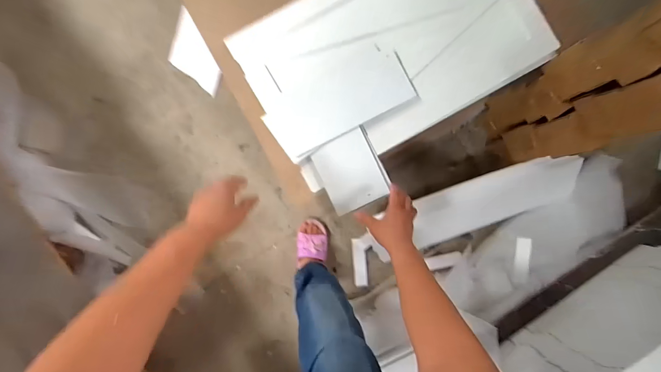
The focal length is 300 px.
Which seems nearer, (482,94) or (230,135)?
(482,94)

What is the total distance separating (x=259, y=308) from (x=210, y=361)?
0.240 meters

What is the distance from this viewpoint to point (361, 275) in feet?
3.404

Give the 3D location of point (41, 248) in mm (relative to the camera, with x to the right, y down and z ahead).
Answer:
(-906, 195, 950)

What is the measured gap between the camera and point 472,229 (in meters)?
1.085

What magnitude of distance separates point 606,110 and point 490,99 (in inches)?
12.42

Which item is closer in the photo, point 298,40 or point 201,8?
point 298,40

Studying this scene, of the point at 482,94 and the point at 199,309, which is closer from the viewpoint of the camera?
the point at 482,94

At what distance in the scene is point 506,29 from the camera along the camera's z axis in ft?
2.334

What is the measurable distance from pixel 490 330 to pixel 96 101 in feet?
4.670

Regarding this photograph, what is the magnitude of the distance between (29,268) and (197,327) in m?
0.551

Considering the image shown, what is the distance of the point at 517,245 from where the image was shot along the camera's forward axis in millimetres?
990

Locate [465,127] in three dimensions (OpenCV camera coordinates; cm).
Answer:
(49.1, -21.1, 109.9)

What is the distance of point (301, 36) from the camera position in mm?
696

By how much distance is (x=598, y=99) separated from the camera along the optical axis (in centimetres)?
68.0

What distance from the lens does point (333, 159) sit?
66.3cm

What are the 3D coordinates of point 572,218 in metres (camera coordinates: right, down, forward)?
(0.876, 0.119, 1.092)

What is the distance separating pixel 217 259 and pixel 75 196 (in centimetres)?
50.2

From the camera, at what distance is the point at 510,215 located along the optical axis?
102.5cm

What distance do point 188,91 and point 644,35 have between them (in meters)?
1.180

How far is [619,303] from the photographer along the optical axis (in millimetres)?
884
